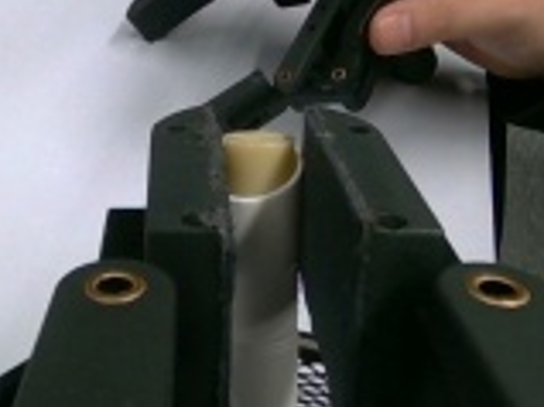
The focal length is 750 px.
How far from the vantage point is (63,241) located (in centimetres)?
26.3

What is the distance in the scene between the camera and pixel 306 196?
4.06 inches

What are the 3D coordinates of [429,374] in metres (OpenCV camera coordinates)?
(0.016, 0.017, 0.079)

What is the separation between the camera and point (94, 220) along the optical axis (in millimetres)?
273

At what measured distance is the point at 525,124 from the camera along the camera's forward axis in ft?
1.231

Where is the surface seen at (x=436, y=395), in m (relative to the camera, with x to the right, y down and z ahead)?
(0.016, 0.019, 0.079)

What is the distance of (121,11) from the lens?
363 mm

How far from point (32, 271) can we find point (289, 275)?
169mm

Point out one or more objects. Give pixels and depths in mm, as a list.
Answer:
- white tube (258, 302): 103 mm

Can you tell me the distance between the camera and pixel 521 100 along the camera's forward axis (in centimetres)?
36.9

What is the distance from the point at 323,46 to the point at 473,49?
0.084m

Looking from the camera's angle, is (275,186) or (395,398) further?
(275,186)

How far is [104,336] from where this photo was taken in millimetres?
65

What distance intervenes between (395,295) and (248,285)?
1.08 inches

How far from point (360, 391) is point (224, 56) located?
0.967 feet

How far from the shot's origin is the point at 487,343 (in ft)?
0.221

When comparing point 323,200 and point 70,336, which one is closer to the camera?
point 70,336

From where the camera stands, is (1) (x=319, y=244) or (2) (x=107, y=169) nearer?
(1) (x=319, y=244)
